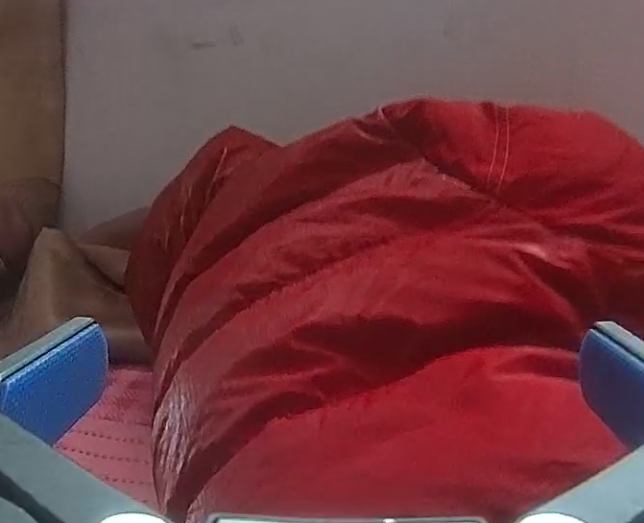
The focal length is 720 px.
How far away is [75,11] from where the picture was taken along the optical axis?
706 millimetres

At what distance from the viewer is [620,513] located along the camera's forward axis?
0.220 feet

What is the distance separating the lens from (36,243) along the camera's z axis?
670 mm

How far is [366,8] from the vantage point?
607mm

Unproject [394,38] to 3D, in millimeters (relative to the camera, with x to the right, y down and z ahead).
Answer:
(64, -195, 608)

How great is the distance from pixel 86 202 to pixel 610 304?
624 mm

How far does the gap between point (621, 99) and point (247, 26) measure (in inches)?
13.75

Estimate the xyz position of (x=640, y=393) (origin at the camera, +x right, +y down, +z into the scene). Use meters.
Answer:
(0.051, 0.023, 0.108)

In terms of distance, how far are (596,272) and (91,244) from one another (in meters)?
0.52

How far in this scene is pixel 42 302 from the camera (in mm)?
587

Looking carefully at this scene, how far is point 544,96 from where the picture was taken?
58.1 cm

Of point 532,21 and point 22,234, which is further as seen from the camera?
point 22,234

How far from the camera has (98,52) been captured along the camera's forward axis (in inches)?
27.99

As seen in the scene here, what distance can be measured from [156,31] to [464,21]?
12.08 inches

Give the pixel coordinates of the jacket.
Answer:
(404,284)

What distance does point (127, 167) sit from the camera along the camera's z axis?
741 mm
